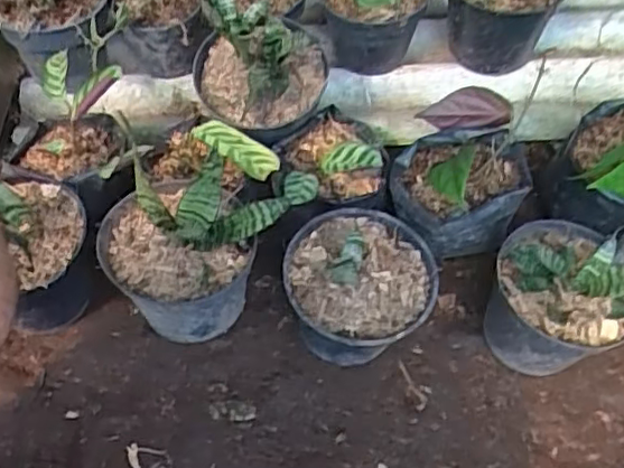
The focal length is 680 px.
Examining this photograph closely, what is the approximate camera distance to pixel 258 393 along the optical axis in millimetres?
600

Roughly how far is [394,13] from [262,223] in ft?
1.098

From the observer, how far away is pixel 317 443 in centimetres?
58.1

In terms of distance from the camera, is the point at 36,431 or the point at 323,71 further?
the point at 323,71

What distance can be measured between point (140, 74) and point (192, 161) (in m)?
0.206

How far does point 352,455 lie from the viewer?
57.5 centimetres

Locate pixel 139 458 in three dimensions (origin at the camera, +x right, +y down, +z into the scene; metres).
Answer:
(-0.145, 0.188, 0.563)

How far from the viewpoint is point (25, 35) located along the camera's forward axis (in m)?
0.715

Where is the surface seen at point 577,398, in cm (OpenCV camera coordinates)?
(23.5, 14.5, 61.3)

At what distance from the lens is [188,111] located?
77.4 cm

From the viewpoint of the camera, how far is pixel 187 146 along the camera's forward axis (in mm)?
675

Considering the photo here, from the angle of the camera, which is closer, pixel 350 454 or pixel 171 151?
pixel 350 454

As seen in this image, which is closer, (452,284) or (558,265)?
(558,265)

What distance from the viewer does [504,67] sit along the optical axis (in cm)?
77.8

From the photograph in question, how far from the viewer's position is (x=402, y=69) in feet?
2.616

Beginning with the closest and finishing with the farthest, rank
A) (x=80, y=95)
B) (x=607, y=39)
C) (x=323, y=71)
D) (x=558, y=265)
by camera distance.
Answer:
1. (x=558, y=265)
2. (x=80, y=95)
3. (x=323, y=71)
4. (x=607, y=39)

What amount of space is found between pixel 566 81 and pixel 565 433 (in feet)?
1.339

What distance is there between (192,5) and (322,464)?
20.86 inches

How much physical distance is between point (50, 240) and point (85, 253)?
0.353 ft

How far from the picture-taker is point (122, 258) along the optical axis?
1.895 ft

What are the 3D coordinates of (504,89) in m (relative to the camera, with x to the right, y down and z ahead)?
(0.227, -0.171, 0.812)

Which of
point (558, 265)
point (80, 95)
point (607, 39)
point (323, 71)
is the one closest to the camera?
point (558, 265)

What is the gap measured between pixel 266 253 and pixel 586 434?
33.6cm
